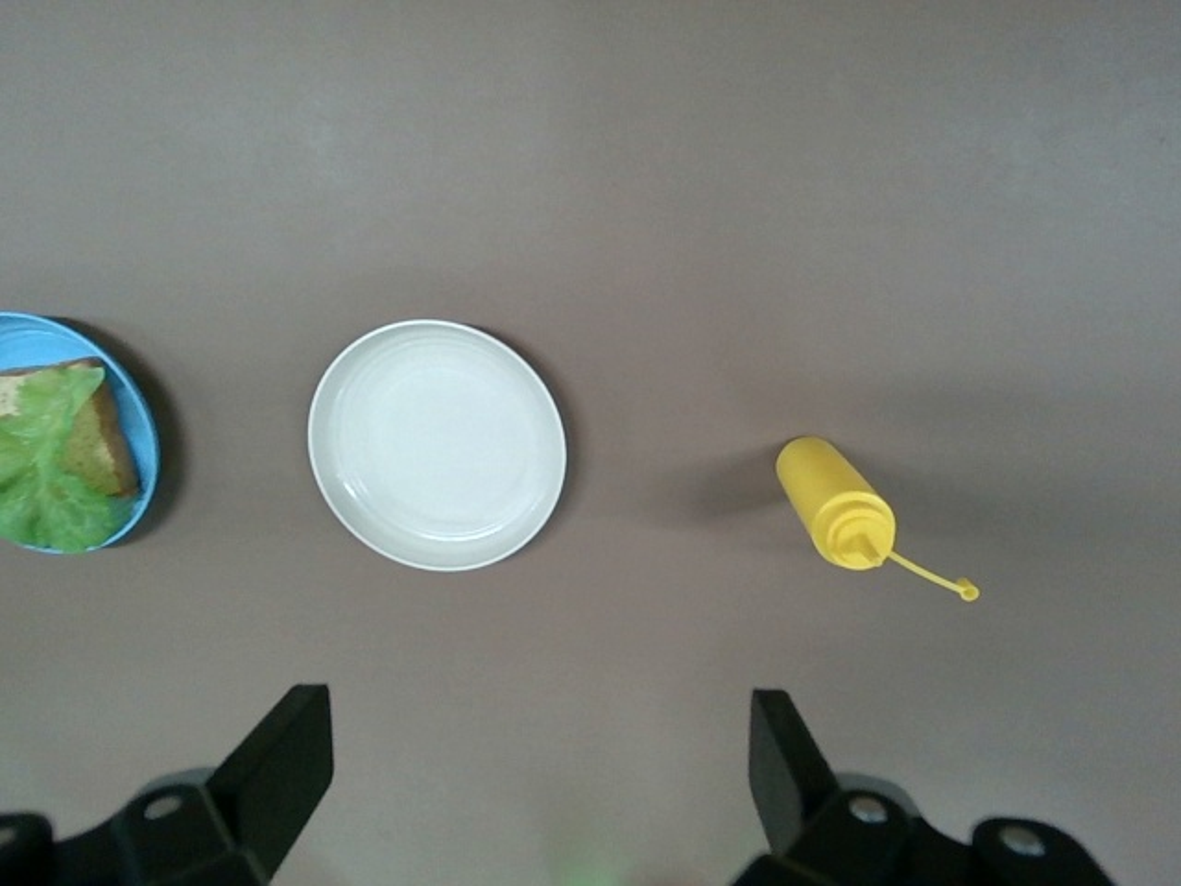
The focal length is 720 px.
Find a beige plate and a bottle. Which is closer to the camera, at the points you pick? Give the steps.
Beige plate: at (438, 443), depth ≈ 56.0 cm
Bottle: at (840, 502), depth ≈ 41.2 cm
Comparison: 41.2 < 56.0
Answer: bottle
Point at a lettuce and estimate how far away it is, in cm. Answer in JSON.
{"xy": [47, 480], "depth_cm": 55.8}
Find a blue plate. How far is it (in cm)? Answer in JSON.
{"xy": [133, 397], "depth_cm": 55.9}
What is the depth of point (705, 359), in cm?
53.1
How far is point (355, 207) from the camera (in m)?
0.520
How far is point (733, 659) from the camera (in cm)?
59.8
